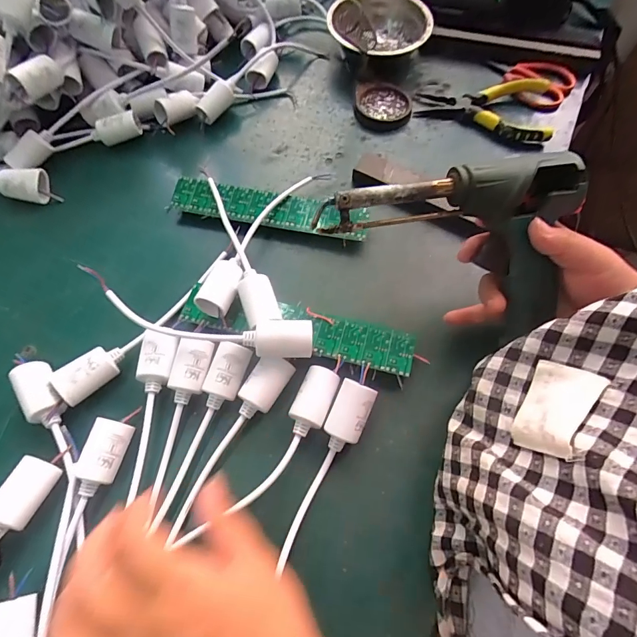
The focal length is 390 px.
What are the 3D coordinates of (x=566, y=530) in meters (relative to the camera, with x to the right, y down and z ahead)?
(0.118, 0.101, 0.186)

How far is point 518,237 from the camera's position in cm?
28.1

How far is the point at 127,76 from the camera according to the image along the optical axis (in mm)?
448

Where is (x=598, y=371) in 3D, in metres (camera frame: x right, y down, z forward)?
(0.167, 0.032, 0.234)

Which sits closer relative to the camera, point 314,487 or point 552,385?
point 552,385

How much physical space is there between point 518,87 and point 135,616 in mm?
572

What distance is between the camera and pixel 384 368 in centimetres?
32.5

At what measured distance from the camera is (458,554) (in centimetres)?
25.8

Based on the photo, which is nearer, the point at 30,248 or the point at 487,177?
the point at 487,177

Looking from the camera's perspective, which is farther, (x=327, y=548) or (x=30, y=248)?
(x=30, y=248)

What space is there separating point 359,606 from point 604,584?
16.2cm

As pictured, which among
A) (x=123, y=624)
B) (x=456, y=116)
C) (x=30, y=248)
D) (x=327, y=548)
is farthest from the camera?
(x=456, y=116)

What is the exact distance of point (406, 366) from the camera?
1.062 ft

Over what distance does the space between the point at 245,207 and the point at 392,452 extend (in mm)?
274

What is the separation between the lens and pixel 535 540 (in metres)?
0.19

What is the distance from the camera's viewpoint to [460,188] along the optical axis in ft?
0.89

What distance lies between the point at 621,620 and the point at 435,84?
506 millimetres

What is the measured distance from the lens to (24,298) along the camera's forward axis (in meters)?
0.37

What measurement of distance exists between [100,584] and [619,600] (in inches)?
8.75

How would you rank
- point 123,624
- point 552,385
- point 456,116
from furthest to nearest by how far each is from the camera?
point 456,116, point 552,385, point 123,624

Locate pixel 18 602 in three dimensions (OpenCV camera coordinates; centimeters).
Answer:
(-20.3, 19.2, 26.5)

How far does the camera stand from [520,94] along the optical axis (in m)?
0.45

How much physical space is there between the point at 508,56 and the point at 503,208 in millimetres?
308
